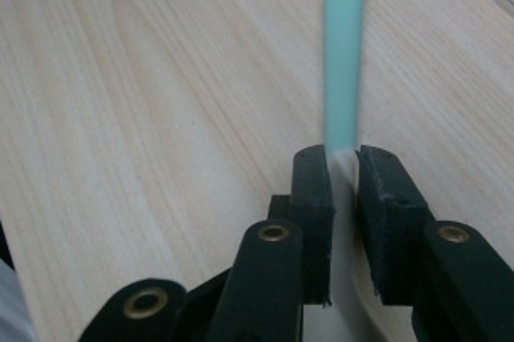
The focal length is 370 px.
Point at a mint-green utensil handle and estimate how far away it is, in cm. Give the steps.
Pixel: (337, 51)
Edge pixels: (324, 52), (359, 52)
Apparent span = 359 - 324 = 35 px
Physical span: about 1.3 cm
Depth = focal length * physical span / apparent span = 370 * 1.3 / 35 = 13.7 cm
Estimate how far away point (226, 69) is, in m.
0.134
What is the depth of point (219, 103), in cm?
12.9
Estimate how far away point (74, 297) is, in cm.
10.8
